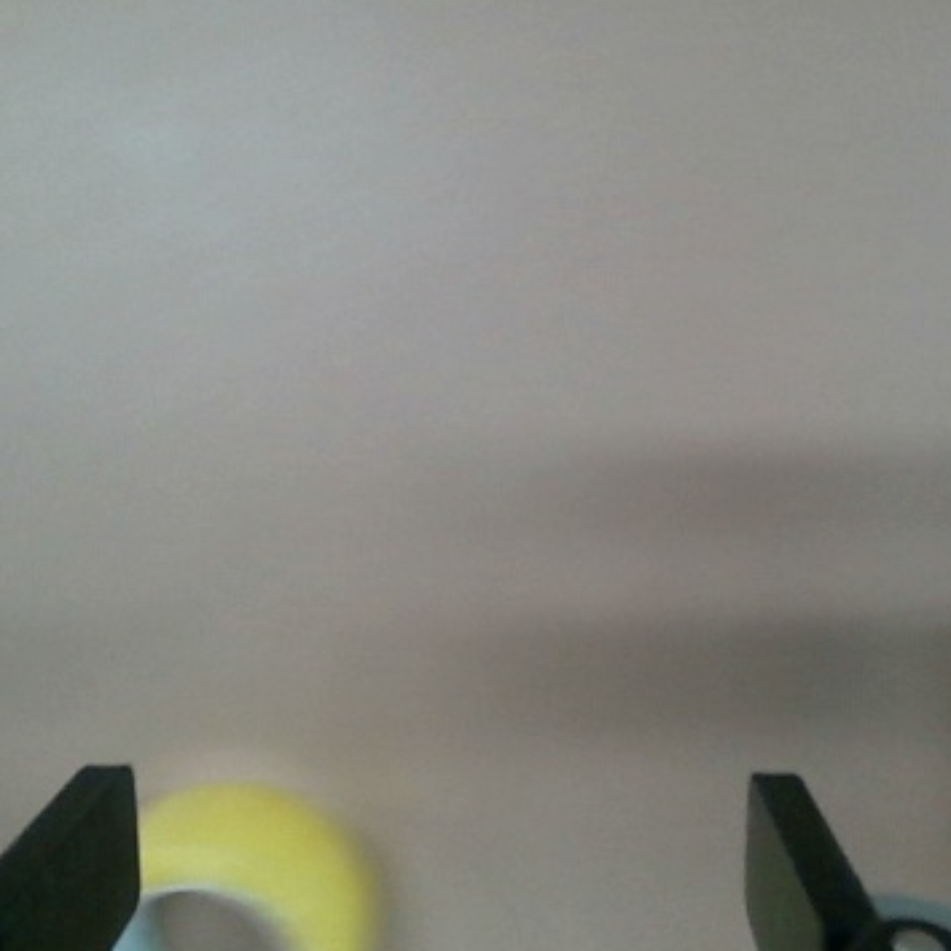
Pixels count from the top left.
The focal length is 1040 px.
the tape horizontal side vs hand:
left
the tape ahead of fingertips along the approach axis (inches):
8.9
Vertical direction from the gripper's centerline to the tape in wrist view:
down
